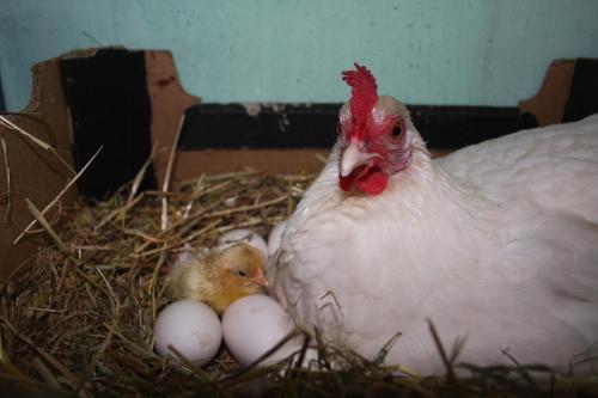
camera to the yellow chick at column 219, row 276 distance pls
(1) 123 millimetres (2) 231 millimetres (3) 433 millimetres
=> 3
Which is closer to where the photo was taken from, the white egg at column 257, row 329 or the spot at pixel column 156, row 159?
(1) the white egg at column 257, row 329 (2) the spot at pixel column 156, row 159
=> 1
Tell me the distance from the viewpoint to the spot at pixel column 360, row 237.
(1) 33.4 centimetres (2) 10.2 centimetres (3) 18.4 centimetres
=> 1
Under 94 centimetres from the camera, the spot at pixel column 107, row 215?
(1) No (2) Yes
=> 2
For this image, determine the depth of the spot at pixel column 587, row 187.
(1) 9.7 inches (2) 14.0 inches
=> 2
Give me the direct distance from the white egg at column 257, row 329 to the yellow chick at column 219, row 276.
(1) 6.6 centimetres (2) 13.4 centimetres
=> 1
